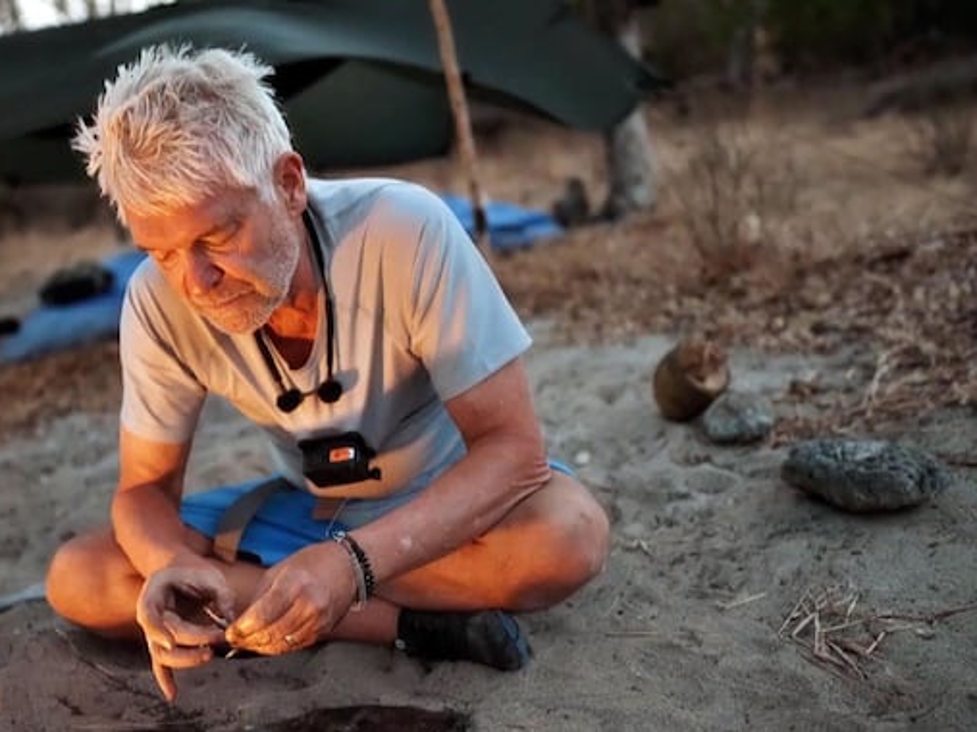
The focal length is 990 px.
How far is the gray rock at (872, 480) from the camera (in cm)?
213.5
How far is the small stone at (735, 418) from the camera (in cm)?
274.6
